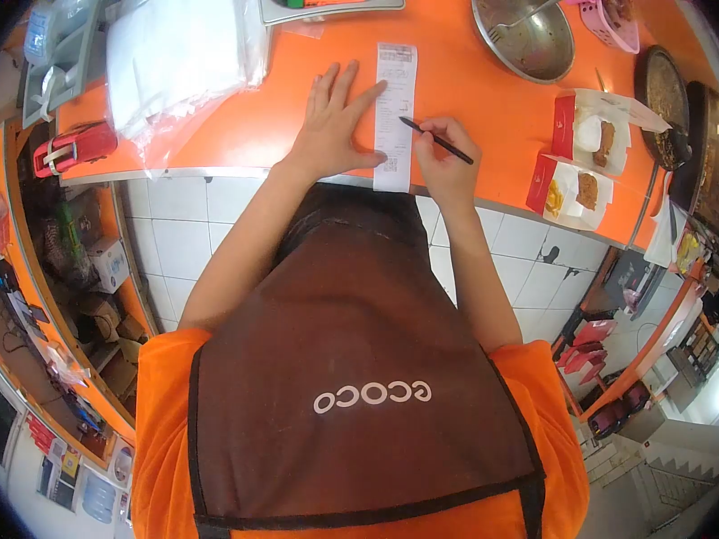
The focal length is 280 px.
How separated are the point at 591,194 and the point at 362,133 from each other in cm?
47.8

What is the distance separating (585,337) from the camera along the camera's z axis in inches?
87.52

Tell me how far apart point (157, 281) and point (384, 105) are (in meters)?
1.96

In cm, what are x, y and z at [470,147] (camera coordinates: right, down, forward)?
(13.7, -15.1, 29.8)

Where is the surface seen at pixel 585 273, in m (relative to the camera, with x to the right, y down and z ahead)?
(2.098, 0.037, 1.925)

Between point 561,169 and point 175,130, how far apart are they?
666mm

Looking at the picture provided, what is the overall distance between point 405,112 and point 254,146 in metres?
0.38

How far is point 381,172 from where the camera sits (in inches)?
16.05

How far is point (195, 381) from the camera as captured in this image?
17.4 cm

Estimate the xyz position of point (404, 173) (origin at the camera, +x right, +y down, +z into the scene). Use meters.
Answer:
(0.069, -0.149, 0.408)

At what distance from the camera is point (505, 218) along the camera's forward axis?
152.1 centimetres

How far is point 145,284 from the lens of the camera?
1.53 meters

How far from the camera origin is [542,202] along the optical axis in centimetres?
40.2

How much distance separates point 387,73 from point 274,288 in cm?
33.2

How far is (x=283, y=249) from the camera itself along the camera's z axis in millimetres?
289

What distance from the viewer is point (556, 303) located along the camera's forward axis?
6.566 feet

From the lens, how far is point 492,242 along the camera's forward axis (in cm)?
157.7
